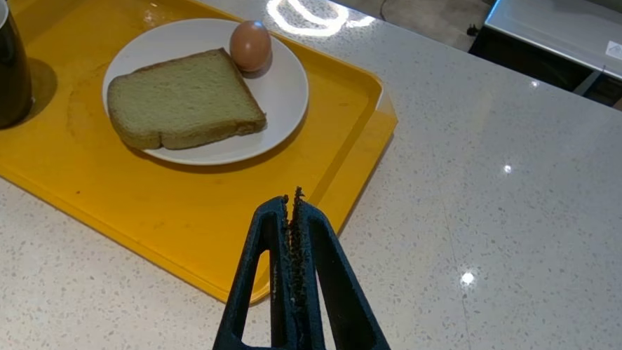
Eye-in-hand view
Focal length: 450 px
Imagine sliding the pale green bread at (181, 103) to where the tray at (172, 208) is: how far left/right, up/down and forward/back does it go, by the camera's axes? left: 0.4 centimeters / down: 10.2 centimeters / back: 2.8 centimeters
Is a gripper opening of 29 centimeters wide enough to fit around the pale green bread? yep
